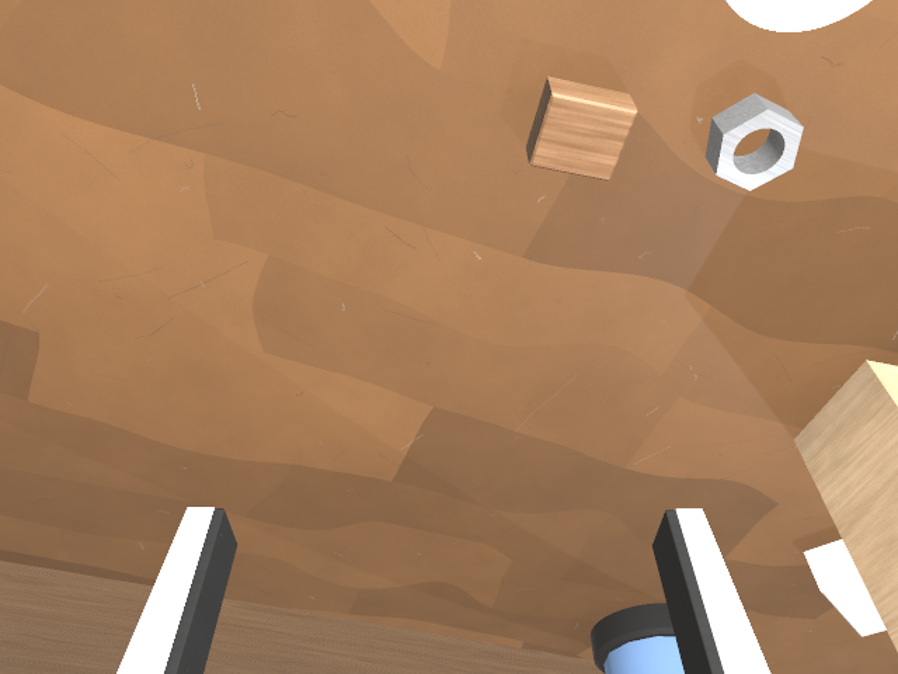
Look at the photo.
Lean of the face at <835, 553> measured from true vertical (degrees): 0 deg
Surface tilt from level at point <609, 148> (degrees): 0 deg
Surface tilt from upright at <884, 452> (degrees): 0 deg
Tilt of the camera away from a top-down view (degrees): 42 deg
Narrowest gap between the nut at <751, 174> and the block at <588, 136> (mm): 31 millimetres
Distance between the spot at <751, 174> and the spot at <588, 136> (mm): 60 millimetres
